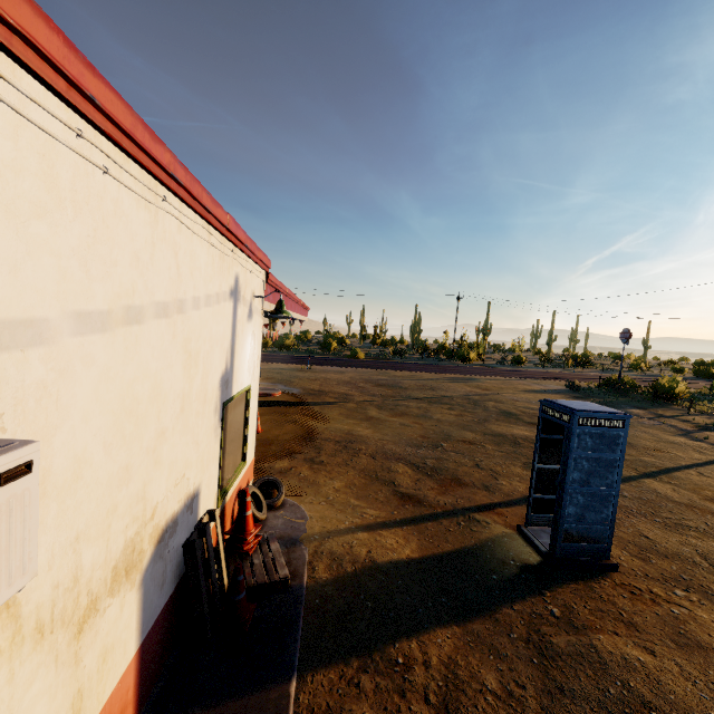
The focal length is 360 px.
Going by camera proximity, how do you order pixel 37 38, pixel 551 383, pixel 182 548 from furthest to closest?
pixel 551 383, pixel 182 548, pixel 37 38

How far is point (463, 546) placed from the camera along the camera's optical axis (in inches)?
257

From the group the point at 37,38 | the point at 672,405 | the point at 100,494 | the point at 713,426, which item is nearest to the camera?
the point at 37,38

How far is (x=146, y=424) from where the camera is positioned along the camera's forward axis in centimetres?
300

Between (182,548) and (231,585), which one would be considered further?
(231,585)

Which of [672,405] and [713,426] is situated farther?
[672,405]

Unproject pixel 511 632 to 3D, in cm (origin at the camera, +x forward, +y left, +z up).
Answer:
(467, -202, -360)

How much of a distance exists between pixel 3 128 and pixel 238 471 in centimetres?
583

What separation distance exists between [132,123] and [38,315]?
1.42m

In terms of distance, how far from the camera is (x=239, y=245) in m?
5.16

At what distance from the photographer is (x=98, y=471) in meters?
2.40

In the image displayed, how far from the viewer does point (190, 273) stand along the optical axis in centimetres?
365

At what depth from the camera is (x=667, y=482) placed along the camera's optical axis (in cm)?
1033

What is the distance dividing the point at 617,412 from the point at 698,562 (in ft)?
11.4

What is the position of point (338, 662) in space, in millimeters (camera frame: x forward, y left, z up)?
(4062, 209, -3472)

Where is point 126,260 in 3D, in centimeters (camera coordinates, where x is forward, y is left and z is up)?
(253, 163, 68)

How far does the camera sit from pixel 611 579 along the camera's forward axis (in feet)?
19.3

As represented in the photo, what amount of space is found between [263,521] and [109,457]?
4870mm

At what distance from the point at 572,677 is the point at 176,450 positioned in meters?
5.11

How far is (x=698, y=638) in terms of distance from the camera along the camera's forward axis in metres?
4.80

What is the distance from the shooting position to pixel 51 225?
185 cm

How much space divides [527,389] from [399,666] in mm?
23828

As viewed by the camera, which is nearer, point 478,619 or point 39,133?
point 39,133
